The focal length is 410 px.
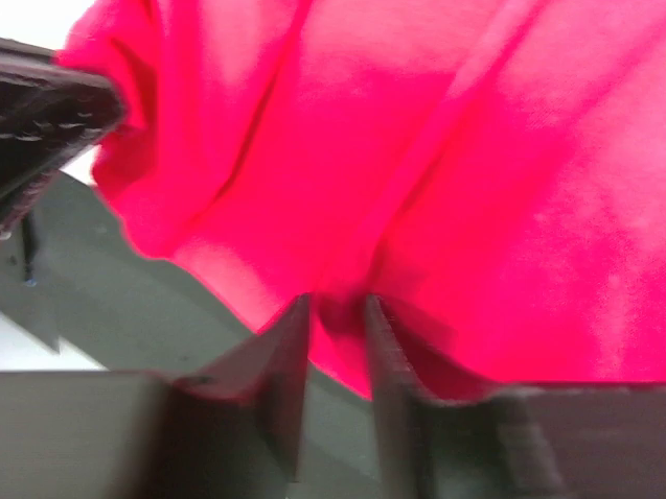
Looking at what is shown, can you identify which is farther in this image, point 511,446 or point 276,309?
point 276,309

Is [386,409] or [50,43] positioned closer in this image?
[386,409]

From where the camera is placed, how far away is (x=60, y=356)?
0.27 metres

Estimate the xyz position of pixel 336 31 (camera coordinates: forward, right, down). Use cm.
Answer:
(12.4, 0.1, -6.5)

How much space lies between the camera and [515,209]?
116mm

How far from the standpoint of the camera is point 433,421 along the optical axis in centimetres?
4.6

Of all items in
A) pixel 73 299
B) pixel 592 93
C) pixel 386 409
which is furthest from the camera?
pixel 73 299

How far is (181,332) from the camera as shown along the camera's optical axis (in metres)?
0.21

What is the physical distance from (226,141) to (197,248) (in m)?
0.04

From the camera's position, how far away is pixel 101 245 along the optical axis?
0.21 m

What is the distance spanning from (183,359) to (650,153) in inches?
8.19

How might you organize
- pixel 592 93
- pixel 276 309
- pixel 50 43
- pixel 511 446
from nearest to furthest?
pixel 511 446 < pixel 592 93 < pixel 276 309 < pixel 50 43

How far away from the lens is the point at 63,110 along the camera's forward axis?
0.355 feet

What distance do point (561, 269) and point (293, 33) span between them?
0.11 meters

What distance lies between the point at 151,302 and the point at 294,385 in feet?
0.47

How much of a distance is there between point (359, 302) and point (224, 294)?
0.175 ft

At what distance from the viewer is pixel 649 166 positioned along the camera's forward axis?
102 mm

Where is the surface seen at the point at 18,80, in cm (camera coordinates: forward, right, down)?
(9.7, -7.4, -4.0)

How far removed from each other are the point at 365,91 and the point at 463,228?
0.05 meters

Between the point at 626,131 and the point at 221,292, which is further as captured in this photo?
the point at 221,292

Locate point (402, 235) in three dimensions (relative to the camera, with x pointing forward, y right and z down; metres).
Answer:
(0.132, 0.022, -0.004)

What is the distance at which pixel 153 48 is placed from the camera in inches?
4.86

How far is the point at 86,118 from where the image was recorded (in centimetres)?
11.4
